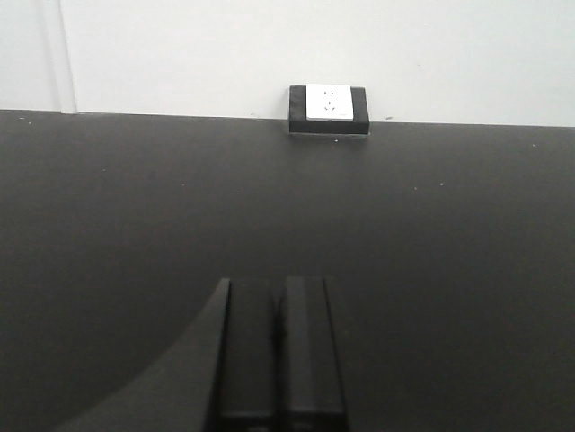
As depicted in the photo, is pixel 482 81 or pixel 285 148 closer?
pixel 285 148

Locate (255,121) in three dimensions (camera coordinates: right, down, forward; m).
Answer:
(-0.042, -0.149, 0.881)

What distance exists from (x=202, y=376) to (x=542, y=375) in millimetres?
332

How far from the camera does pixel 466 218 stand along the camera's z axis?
0.54 m

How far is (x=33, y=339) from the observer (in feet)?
1.10

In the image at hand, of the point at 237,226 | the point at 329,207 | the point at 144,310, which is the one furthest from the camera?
the point at 329,207

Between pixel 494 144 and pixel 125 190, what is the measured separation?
2.041 ft

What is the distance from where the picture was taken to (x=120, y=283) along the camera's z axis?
401mm

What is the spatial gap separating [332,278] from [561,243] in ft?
0.89

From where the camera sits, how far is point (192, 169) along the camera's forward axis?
2.114 ft

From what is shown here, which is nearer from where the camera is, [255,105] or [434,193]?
[434,193]

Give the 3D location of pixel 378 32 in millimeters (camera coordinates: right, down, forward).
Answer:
(189, -302, 826)

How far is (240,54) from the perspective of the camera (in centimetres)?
84.3

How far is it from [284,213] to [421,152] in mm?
328

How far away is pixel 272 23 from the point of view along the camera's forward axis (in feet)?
2.68

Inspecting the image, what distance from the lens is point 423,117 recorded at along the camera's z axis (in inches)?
35.38

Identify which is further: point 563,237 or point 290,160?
point 290,160

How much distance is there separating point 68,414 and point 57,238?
228 mm

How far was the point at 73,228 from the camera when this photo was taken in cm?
48.4

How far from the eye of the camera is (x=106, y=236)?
1.551ft

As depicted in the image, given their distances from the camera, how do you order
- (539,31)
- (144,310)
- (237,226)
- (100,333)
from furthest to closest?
(539,31) > (237,226) > (144,310) > (100,333)

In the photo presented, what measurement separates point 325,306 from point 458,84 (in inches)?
34.41

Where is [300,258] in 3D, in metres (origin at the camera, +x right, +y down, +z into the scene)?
(0.024, 0.063, 0.444)
